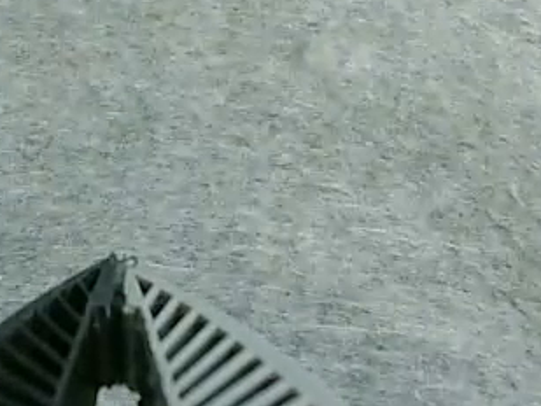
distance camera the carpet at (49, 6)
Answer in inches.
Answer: From the viewpoint of this photo, the carpet at (49, 6) is 12.3 in away.
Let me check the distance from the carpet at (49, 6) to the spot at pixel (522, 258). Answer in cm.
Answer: Taking depth into account, the carpet at (49, 6) and the spot at pixel (522, 258) are 20.2 cm apart.
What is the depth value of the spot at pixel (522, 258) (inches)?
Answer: The camera sees the spot at pixel (522, 258) at a depth of 11.0 in.
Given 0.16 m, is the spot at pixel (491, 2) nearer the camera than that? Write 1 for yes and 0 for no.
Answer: 0
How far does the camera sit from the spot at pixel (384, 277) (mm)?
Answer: The camera is separated from the spot at pixel (384, 277) by 259 mm.
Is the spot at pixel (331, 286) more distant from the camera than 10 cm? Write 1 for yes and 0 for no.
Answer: 1
